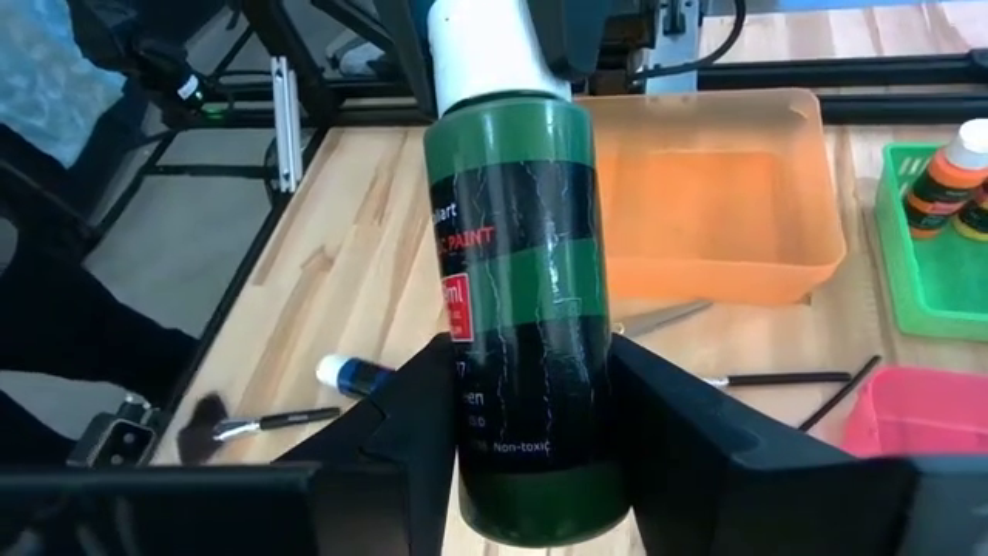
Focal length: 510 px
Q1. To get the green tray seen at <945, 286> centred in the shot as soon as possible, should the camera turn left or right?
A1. right

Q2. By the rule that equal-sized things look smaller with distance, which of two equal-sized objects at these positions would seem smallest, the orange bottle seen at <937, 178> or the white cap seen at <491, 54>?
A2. the orange bottle

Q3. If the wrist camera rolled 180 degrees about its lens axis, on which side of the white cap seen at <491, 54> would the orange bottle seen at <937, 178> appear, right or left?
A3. left

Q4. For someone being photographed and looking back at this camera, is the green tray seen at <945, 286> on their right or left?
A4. left

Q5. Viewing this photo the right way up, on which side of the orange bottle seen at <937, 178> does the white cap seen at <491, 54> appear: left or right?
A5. left

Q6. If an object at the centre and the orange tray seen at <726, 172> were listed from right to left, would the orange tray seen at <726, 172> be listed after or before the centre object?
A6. before

